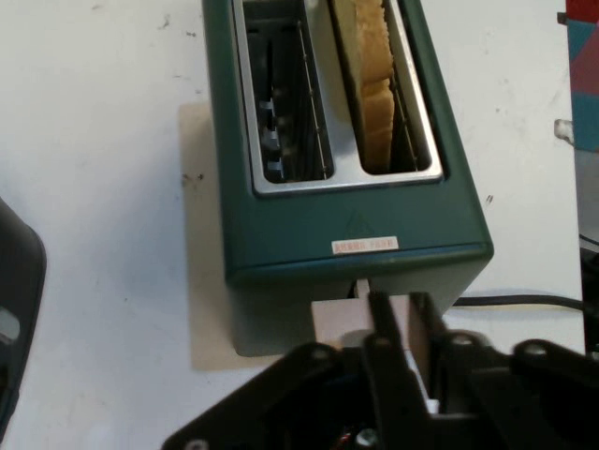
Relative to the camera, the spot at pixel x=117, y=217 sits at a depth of 0.428 metres.
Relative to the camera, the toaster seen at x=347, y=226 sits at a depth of 0.255 metres.
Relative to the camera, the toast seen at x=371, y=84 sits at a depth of 0.261 metres.
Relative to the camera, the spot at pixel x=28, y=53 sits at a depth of 0.490 metres.
